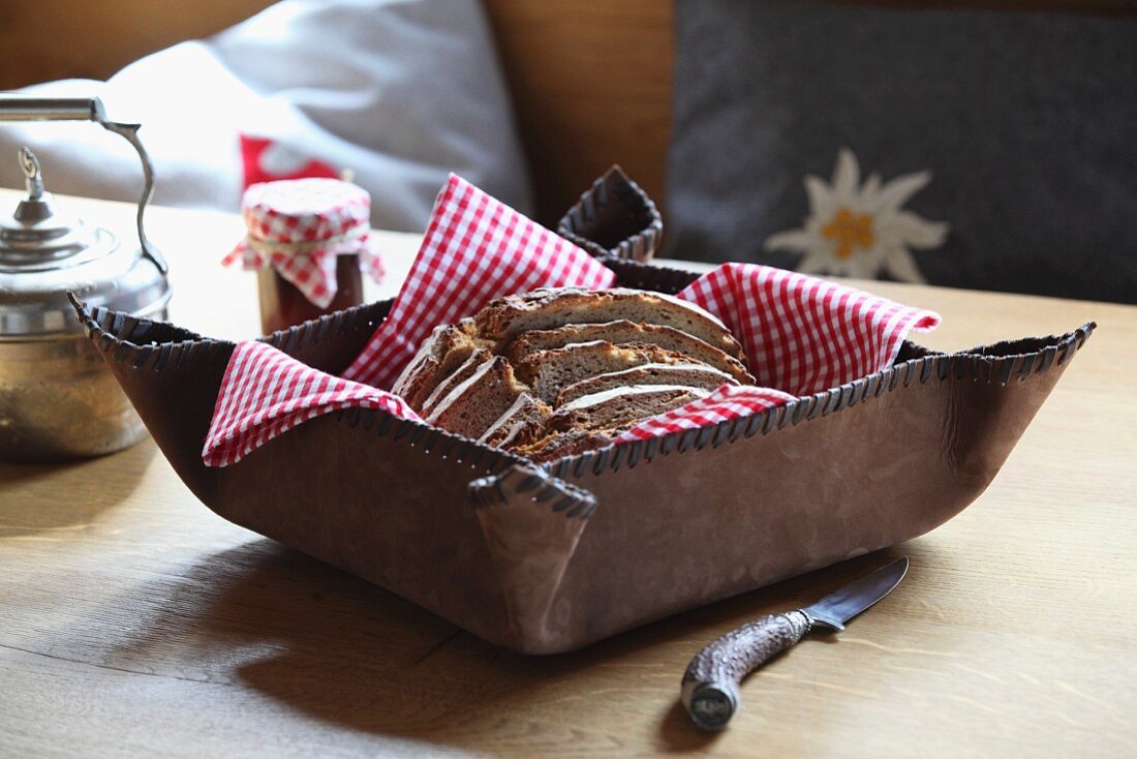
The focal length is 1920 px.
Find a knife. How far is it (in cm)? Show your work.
Location: (772, 641)
Edges: (683, 702), (907, 558)
Span in pixels = sqrt((907 - 683)^2 + (702 - 558)^2) = 266 px
Physical span: about 11.1 cm
Distance from the camera = focal length * physical span / span in pixels = 1920 * 11.1 / 266 = 80.1 cm
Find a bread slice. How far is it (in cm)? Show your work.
Location: (600, 310)
Edges: (484, 308), (729, 331)
Span in pixels = sqrt((729 - 484)^2 + (331 - 308)^2) = 246 px
Physical span: about 11.7 cm
Distance from the camera = focal length * physical span / span in pixels = 1920 * 11.7 / 246 = 91.3 cm
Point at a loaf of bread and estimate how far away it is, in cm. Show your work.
Location: (570, 366)
Edges: (393, 391), (740, 346)
Span in pixels = sqrt((740 - 393)^2 + (391 - 346)^2) = 350 px
Physical span: about 16.1 cm
Distance from the camera = focal length * physical span / span in pixels = 1920 * 16.1 / 350 = 88.3 cm
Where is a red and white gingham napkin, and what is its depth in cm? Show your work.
Location: (532, 256)
Edges: (237, 347), (930, 313)
Span in pixels = sqrt((930 - 237)^2 + (347 - 313)^2) = 694 px
Physical span: about 34.6 cm
Distance from the camera = focal length * physical span / span in pixels = 1920 * 34.6 / 694 = 95.7 cm
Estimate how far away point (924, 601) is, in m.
0.861
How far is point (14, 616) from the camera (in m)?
0.861
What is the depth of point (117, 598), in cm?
87.9
